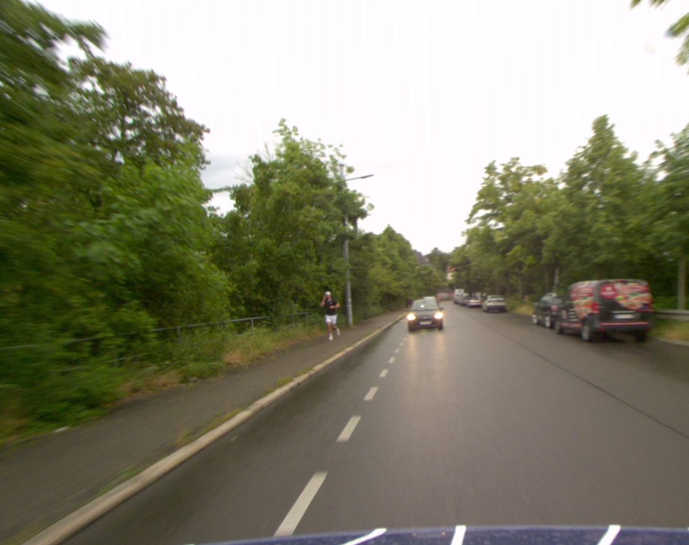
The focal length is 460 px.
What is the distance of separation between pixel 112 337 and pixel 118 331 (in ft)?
1.43

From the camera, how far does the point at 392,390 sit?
8223 millimetres

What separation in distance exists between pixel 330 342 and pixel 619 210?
12.5m

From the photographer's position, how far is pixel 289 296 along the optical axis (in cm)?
1946

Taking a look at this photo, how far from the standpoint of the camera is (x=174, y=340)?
1117 cm

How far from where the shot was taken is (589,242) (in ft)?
58.5

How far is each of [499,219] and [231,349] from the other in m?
26.6

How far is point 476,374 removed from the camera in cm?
906

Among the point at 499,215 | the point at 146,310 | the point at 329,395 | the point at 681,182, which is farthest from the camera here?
the point at 499,215

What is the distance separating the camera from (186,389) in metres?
9.84

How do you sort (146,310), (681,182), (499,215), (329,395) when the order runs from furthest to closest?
(499,215) > (681,182) > (146,310) > (329,395)

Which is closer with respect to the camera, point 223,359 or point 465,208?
point 223,359

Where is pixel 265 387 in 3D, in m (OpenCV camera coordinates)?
(-1.38, 2.22, 9.32)

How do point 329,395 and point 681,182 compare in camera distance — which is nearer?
point 329,395

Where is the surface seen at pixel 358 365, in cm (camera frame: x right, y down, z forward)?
(47, 234, 1171)

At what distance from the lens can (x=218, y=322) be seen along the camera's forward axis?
12050mm

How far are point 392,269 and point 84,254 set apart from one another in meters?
40.8

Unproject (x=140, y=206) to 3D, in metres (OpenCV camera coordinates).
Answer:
(-4.08, -1.36, 11.26)

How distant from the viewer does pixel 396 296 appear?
171 feet

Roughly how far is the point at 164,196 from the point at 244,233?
5.13m

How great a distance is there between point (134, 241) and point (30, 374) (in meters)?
3.49

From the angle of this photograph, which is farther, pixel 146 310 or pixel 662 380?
pixel 662 380

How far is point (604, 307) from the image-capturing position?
11673 mm
